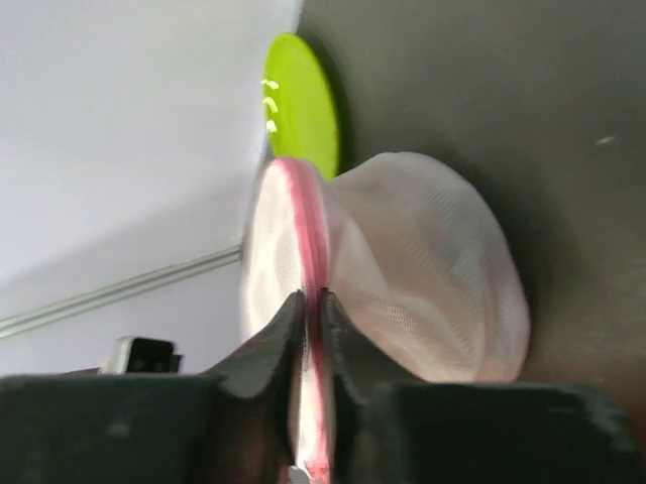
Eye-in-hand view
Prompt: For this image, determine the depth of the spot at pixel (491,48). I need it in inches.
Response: 7.1 in.

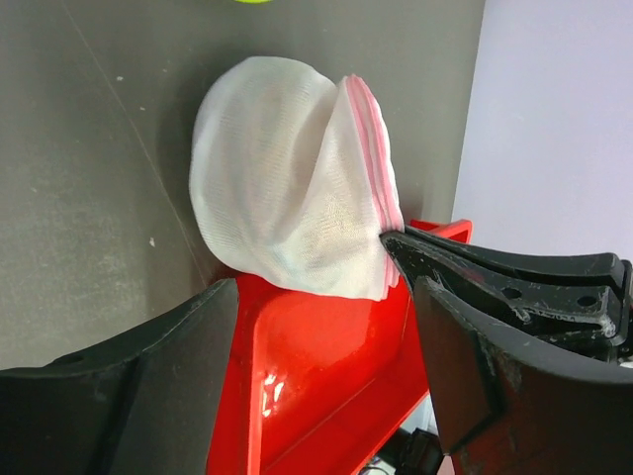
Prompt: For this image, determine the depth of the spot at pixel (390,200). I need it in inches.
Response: 9.1 in.

